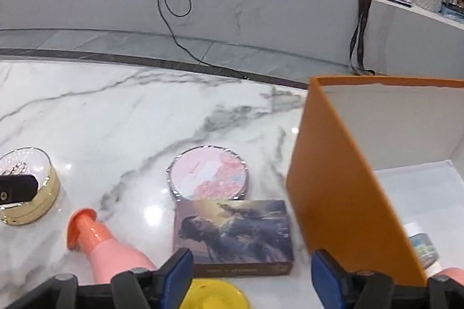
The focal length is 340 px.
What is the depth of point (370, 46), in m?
1.195
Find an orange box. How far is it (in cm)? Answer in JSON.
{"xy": [350, 187], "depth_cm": 19.4}
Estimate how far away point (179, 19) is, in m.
1.256
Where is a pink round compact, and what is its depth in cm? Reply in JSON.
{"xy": [208, 173], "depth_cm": 30.2}
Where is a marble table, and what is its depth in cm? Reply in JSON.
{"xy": [74, 113], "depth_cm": 36.0}
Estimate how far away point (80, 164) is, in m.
0.313
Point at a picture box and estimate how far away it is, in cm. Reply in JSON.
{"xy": [233, 238], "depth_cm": 24.9}
